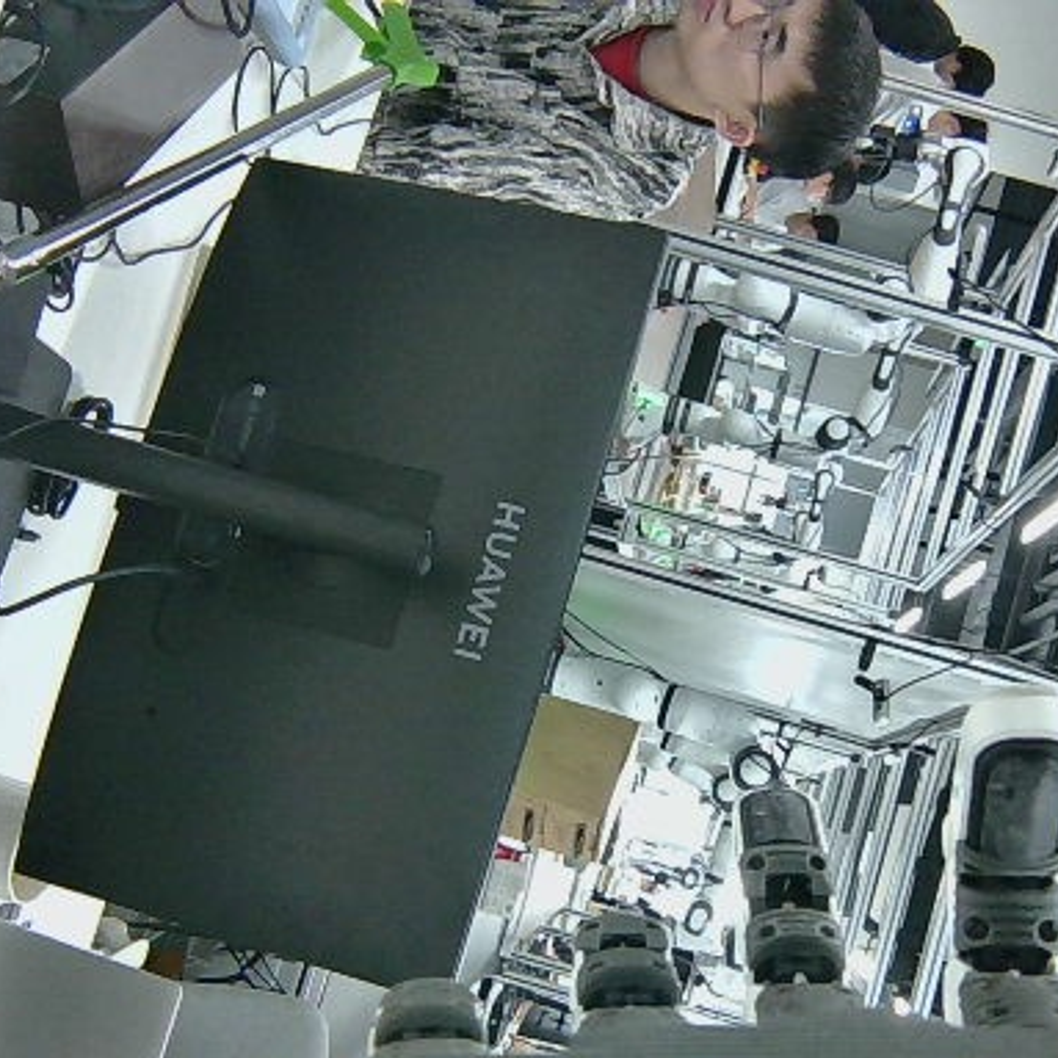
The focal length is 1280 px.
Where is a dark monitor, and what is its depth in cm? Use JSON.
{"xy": [288, 738], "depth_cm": 85.2}
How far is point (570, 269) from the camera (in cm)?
87.8
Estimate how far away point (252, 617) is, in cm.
86.6
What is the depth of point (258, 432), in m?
0.86
